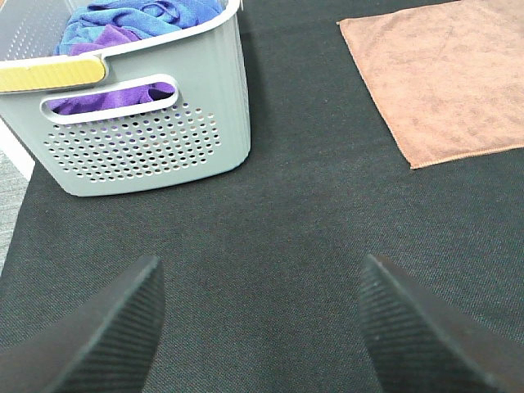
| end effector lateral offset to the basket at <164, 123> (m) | 0.089 left |
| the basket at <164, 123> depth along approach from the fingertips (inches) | 11.3 |
